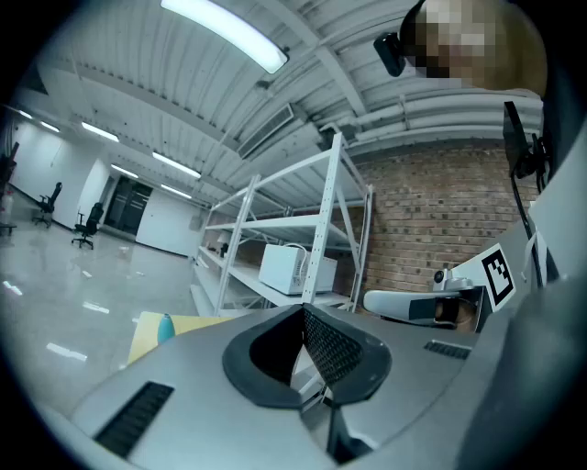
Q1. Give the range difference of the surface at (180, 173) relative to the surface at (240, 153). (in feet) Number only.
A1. 4.6

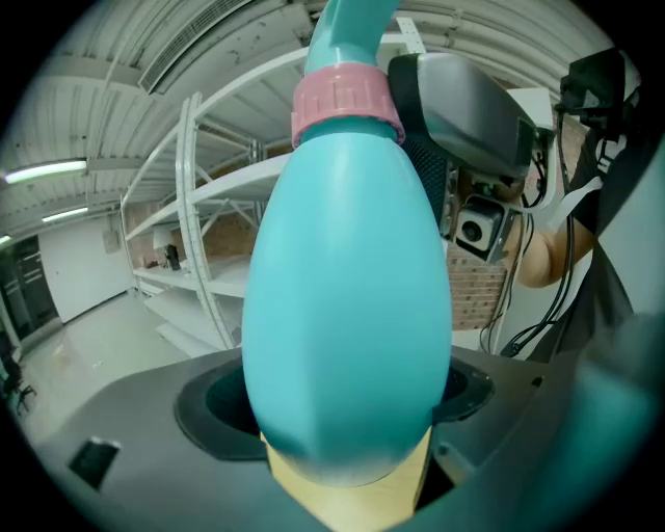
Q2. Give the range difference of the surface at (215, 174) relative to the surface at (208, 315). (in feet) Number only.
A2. 1.5

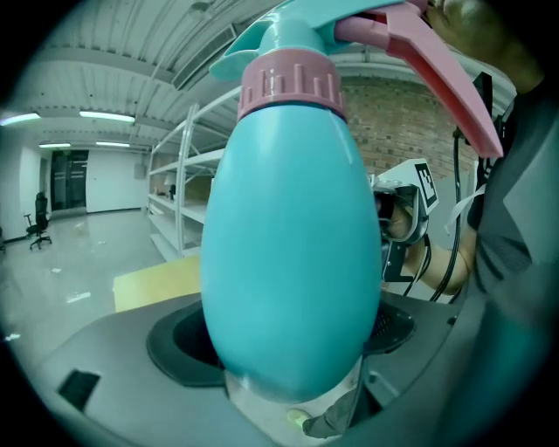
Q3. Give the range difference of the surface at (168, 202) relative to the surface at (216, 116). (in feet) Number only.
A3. 1.2

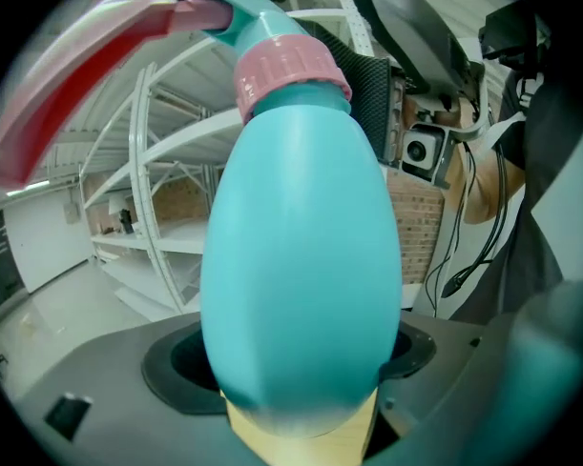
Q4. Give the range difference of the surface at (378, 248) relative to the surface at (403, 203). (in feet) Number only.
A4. -2.8

